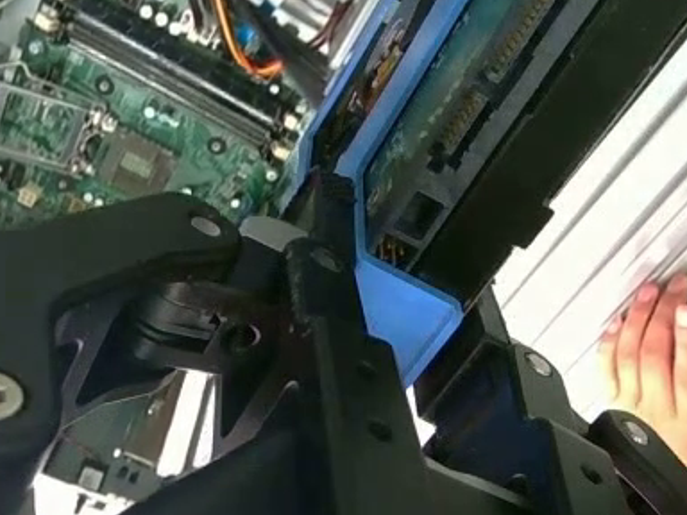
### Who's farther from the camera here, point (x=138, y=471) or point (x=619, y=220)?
I'd go with point (x=619, y=220).

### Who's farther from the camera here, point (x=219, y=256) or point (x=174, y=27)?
I'd go with point (x=174, y=27).

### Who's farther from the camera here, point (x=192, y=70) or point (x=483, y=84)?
I'd go with point (x=192, y=70).

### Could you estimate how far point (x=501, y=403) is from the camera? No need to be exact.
Looks like 11 centimeters.

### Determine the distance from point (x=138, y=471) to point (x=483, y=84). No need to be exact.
37 centimeters

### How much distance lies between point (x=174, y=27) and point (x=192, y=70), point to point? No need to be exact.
Roughly 3 centimeters.

